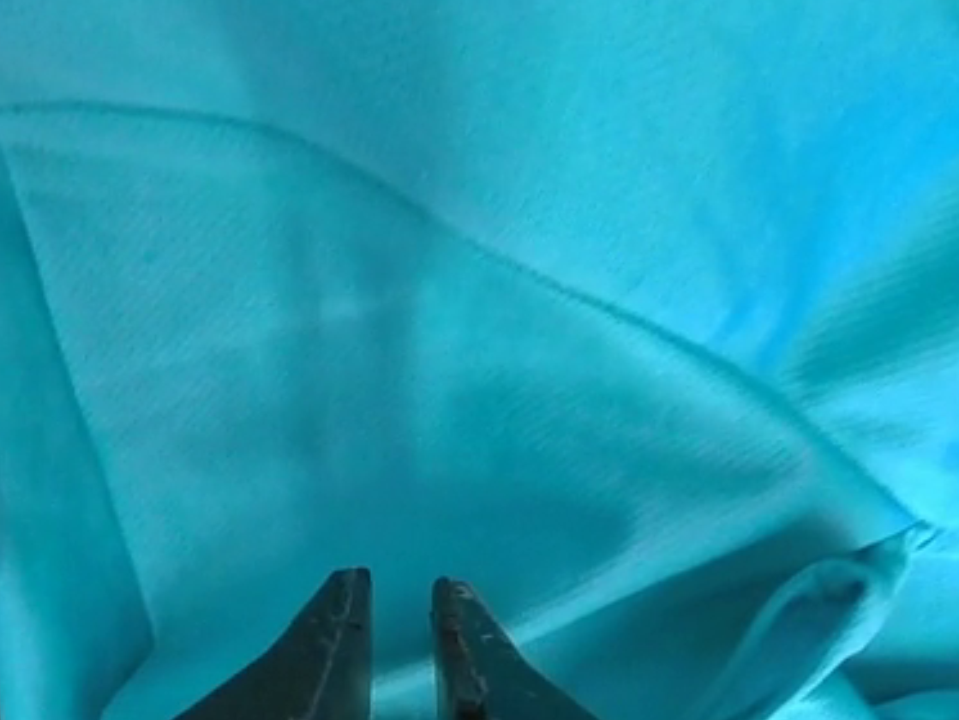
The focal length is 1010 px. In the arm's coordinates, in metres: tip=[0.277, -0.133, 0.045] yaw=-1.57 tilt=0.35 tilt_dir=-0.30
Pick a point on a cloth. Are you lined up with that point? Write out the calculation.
Cloth: pixel (695, 245)
Where the gripper would land: (387, 493)
Error right in the picture ~ 0.041 m
Error up in the picture ~ 0.049 m
Picture right, in the arm's axes = (cos(yaw), sin(yaw)) = (cos(-1.57), sin(-1.57)) = (0.001, -1.000)
Picture up, in the arm's axes = (-sin(yaw), cos(yaw)) = (1.000, 0.001)
Move = error right * picture right + error up * picture up = 0.041 * (0.001, -1.000) + 0.049 * (1.000, 0.001) = (0.049, -0.041) m
New position = tip + move = (0.277, -0.133) + (0.049, -0.041) = (0.326, -0.174) m
Distance to move = sqrt(0.049**2 + (-0.041)**2) = 0.064 m
Lined up (within 0.02 m)? 0.064 >= 0.02, so no
